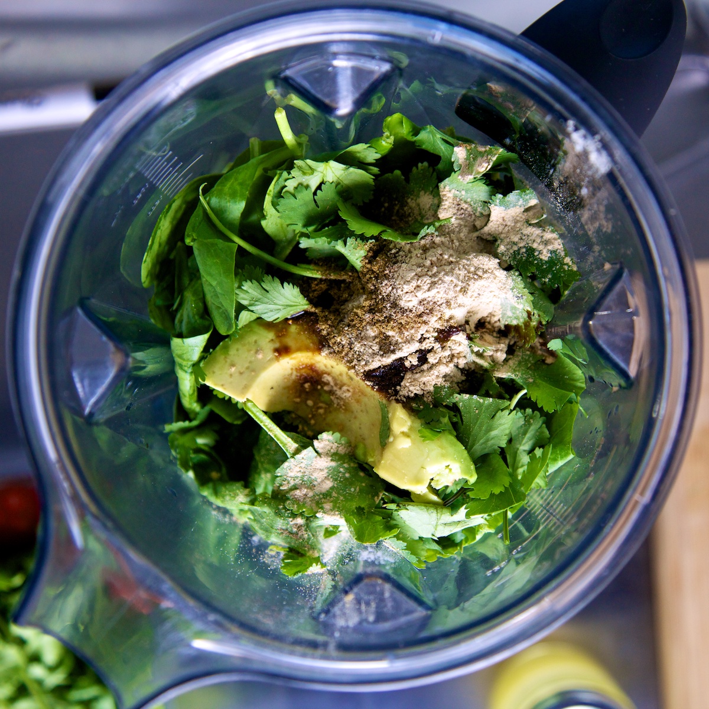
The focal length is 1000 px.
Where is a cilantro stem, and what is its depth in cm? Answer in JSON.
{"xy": [257, 251], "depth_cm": 29.5}
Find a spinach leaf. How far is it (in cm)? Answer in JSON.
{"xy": [170, 228], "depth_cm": 30.3}
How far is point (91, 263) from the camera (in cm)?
30.7
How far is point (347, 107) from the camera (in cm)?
31.6
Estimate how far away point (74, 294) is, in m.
0.303
